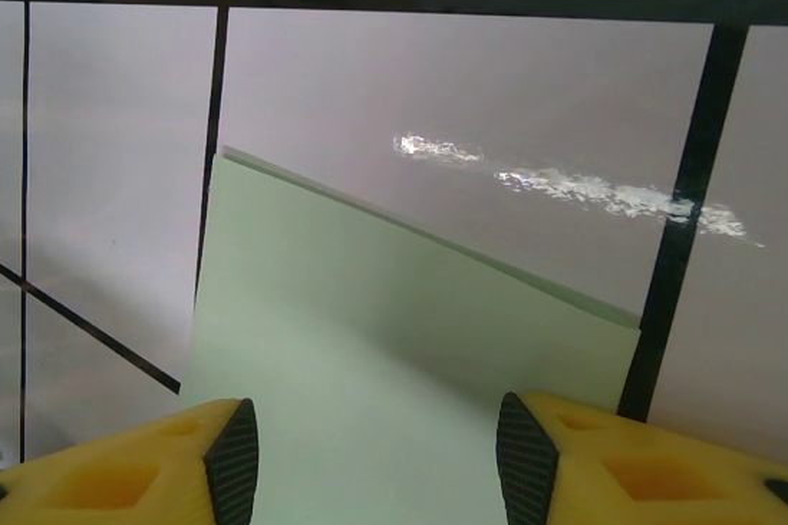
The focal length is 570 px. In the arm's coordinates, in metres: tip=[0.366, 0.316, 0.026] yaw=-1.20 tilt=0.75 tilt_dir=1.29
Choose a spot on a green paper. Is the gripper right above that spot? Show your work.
Green paper: at (375, 343)
Spot straight below the gripper: (424, 400)
Offset right in the picture ≈ -0.011 m
Offset up in the picture ≈ 0.008 m
Picture right, in the arm's axes = (cos(yaw), sin(yaw)) = (cos(-1.20), sin(-1.20)) = (0.362, -0.932)
Picture up, in the arm's axes = (-sin(yaw), cos(yaw)) = (0.932, 0.362)
Move = offset right × picture right + offset up × picture up = -0.011 × (0.362, -0.932) + 0.008 × (0.932, 0.362) = (0.003, 0.013) m
Goal = tip + move = (0.366, 0.316) + (0.003, 0.013) = (0.369, 0.329) m
Length of the move = √(0.003² + 0.013²) = 0.013 m
Lined up (within 0.02 m)? 0.013 < 0.02, so yes
